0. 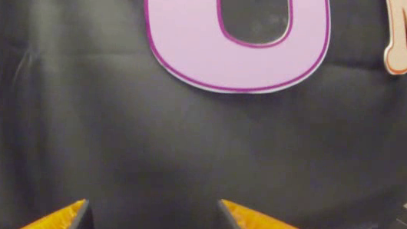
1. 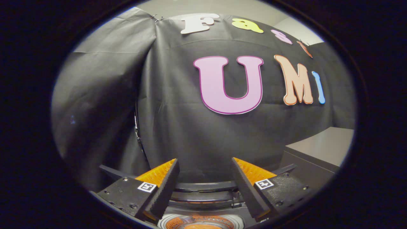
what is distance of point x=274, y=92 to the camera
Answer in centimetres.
35.9 centimetres.

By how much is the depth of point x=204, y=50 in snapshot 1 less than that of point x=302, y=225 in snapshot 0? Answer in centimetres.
6.2 centimetres.

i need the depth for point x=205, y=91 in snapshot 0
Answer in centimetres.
37.9 centimetres.

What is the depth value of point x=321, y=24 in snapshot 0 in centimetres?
36.1 centimetres.

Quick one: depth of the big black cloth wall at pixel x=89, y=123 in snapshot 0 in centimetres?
35.4 centimetres.

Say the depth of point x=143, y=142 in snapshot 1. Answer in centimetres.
39.3 centimetres.

